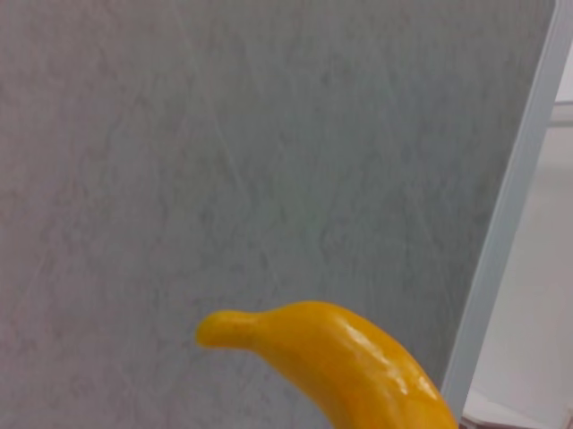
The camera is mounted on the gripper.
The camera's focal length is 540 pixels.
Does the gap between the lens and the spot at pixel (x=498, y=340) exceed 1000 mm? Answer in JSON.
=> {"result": true}
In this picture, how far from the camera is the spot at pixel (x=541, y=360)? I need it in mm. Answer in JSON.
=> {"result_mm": 2350}
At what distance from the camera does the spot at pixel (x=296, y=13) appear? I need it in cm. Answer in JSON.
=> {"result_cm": 64.2}
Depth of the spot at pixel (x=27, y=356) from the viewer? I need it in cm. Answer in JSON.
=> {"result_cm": 51.3}
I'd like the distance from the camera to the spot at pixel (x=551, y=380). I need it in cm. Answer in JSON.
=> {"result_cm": 229.8}
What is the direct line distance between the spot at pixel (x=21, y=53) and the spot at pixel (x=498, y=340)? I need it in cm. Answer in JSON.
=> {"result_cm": 246.4}
